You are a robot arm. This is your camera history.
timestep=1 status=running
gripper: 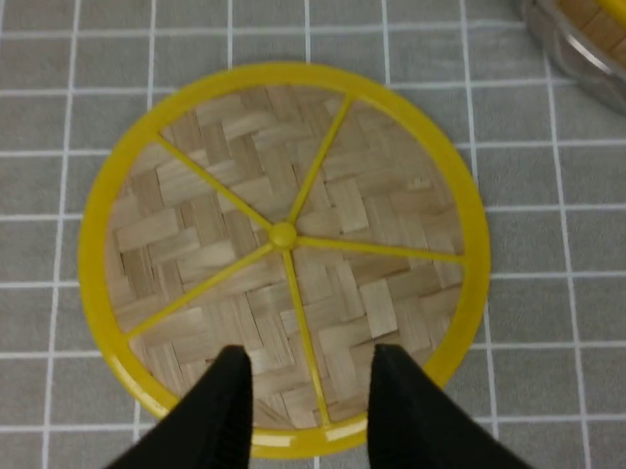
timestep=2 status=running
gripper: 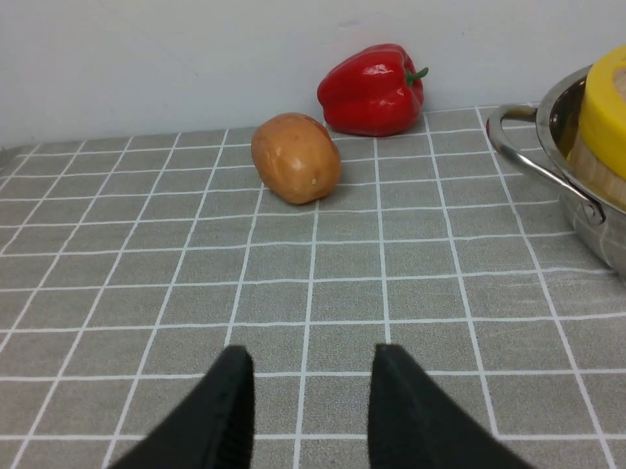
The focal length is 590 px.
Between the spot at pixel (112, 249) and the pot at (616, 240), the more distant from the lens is the spot at pixel (112, 249).
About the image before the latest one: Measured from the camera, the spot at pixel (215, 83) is 318 millimeters away.
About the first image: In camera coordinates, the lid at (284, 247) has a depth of 292 millimeters.
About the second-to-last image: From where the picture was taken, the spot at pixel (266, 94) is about 317 millimeters away.
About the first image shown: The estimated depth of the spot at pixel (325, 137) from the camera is 313 millimeters.
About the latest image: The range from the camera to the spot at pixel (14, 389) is 312 millimeters.
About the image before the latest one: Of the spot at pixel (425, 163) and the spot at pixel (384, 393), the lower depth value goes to the spot at pixel (384, 393).
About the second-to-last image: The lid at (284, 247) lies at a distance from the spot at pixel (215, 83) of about 100 millimeters.
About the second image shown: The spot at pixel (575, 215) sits 341 millimeters from the camera.
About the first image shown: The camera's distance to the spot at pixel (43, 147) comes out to 322 millimeters.
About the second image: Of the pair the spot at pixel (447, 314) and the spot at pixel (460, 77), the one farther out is the spot at pixel (460, 77).
